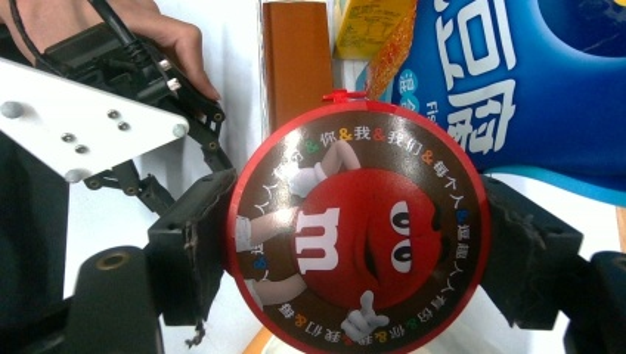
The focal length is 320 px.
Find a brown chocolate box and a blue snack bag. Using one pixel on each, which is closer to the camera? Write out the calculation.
Brown chocolate box: pixel (298, 59), depth: about 23.4 cm
Blue snack bag: pixel (517, 81), depth: about 13.3 cm
Compare the depths: 13.3 < 23.4
Closer to the camera: blue snack bag
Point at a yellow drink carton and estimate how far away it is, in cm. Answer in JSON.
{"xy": [365, 25], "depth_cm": 24.4}
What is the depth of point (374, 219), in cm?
8.0
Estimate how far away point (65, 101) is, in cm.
13.1
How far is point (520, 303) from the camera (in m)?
0.071
